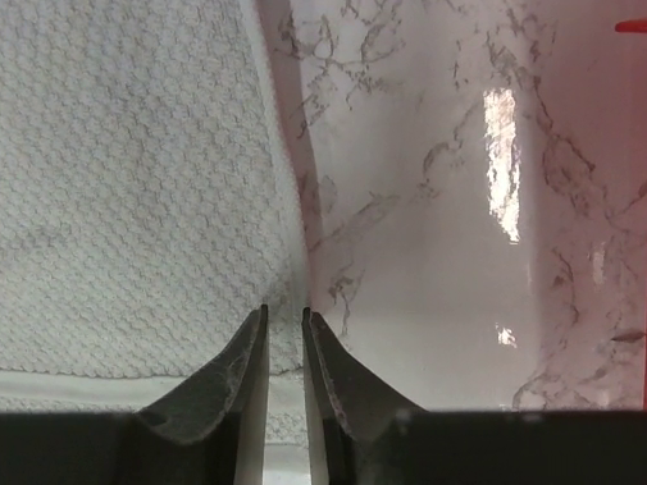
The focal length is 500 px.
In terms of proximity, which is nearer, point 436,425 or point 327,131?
point 436,425

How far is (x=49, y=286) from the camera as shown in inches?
6.35

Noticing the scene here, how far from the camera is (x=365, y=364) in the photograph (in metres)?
0.161

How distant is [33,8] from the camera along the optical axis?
131 mm

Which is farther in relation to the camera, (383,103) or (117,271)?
(117,271)

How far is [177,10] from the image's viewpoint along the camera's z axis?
127 mm

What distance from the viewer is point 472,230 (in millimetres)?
140

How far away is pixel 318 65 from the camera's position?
130mm

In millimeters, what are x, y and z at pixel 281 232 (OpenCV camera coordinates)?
(-12, -3, 145)

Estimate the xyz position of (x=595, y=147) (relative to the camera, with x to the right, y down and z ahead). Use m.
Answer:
(0.067, -0.023, 0.127)

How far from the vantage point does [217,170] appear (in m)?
0.141

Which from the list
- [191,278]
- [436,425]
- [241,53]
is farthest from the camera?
[191,278]

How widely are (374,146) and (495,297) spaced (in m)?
0.056

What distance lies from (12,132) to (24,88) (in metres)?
0.014

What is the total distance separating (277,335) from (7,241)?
93 millimetres

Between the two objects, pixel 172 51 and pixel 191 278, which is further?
pixel 191 278

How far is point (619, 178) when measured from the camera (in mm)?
129

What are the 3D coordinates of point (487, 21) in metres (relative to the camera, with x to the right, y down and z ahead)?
(0.038, -0.052, 0.121)

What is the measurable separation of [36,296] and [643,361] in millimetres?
190

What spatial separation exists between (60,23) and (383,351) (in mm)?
133

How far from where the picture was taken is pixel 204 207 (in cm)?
14.5

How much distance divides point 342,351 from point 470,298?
55 mm

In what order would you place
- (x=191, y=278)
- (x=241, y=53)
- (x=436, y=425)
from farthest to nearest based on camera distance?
(x=191, y=278), (x=241, y=53), (x=436, y=425)
